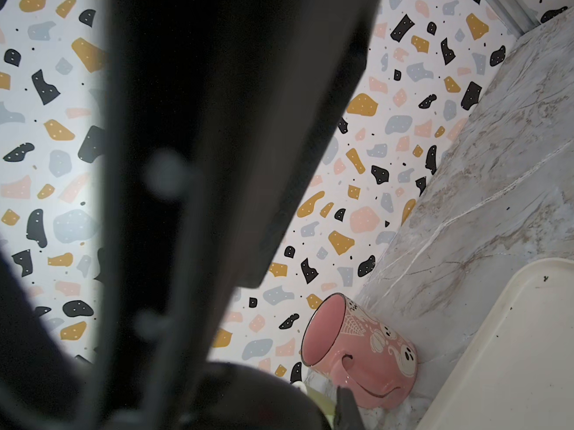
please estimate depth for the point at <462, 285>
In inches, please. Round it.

13

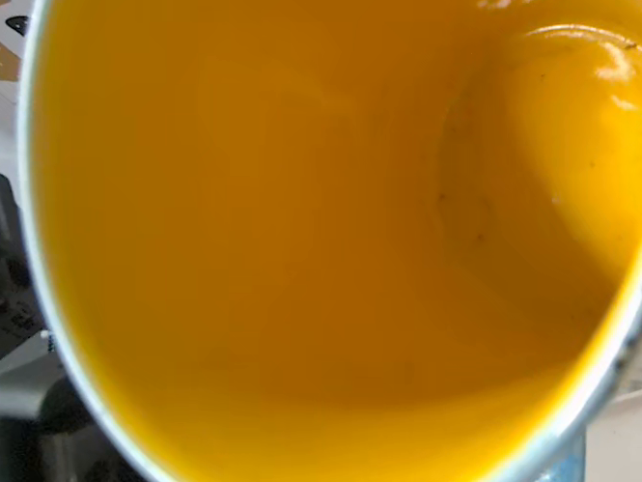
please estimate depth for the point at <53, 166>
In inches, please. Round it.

4

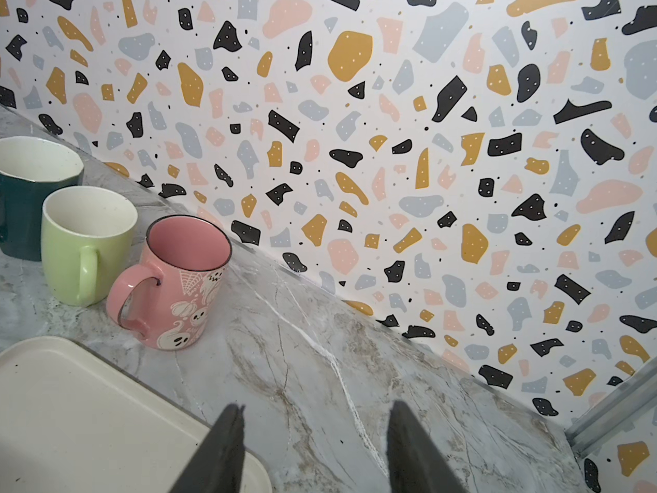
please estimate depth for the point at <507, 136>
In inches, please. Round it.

19

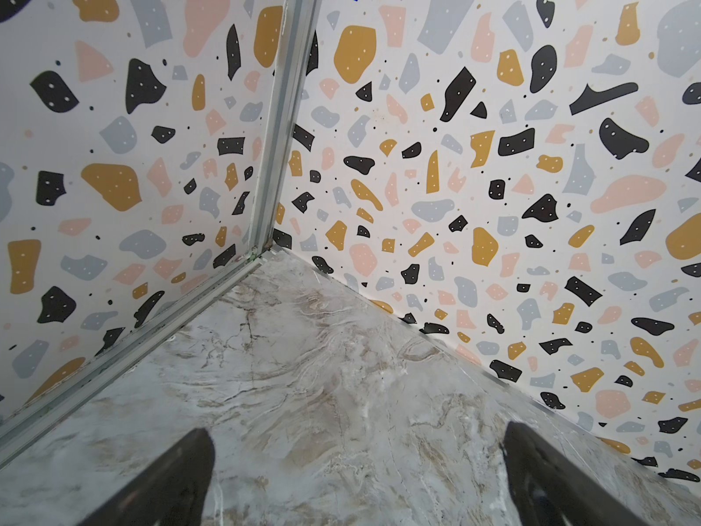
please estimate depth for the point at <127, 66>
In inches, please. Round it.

11

